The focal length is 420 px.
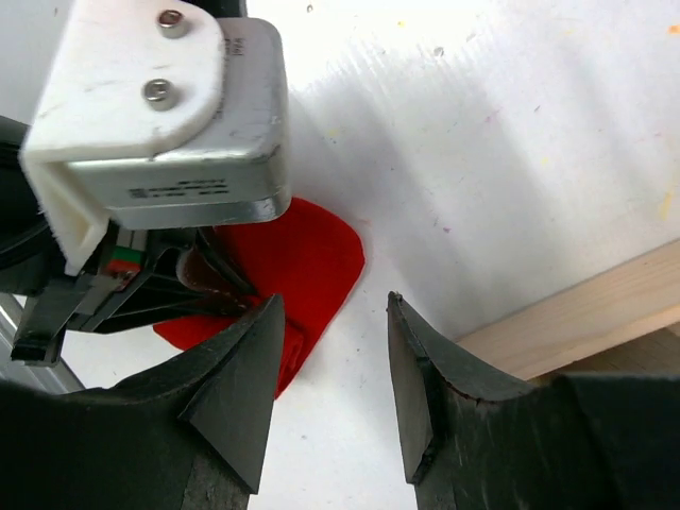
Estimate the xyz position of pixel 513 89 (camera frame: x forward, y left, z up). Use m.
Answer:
(0.184, -0.073, 0.072)

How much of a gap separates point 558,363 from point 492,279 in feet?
0.19

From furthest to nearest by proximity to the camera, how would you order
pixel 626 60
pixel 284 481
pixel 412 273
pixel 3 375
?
pixel 3 375 > pixel 284 481 > pixel 412 273 > pixel 626 60

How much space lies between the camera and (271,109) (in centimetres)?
7.8

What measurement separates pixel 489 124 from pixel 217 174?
0.15 metres

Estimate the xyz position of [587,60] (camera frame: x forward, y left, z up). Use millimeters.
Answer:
(174, -100, 81)

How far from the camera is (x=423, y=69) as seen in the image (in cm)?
19.0

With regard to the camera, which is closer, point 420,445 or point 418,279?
point 420,445

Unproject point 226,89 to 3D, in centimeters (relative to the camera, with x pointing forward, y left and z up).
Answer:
(7.9, 2.3, 3.1)

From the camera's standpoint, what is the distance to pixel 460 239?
0.21 metres

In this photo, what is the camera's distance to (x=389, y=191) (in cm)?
21.0

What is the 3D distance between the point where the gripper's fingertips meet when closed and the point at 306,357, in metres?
0.11

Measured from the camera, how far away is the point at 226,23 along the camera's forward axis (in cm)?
8.4

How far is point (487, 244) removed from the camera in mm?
207

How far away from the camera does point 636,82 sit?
0.566 feet

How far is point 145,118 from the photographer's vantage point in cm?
7.4

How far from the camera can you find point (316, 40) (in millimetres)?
197

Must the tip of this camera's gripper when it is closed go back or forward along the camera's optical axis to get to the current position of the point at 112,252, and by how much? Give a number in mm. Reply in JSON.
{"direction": "back", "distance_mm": 34}

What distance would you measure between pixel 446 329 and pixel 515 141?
102 millimetres

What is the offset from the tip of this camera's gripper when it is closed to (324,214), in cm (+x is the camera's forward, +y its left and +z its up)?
(6.8, 0.7, 3.9)

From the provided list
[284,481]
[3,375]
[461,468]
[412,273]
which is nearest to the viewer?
[461,468]

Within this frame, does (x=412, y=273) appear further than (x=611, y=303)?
Yes

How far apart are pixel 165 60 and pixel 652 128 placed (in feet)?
0.63

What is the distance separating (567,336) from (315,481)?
0.655 ft

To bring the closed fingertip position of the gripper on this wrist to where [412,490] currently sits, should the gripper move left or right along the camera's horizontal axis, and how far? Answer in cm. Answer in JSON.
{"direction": "right", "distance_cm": 1.9}

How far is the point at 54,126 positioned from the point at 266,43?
0.04 m

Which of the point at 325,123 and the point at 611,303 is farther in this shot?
the point at 325,123
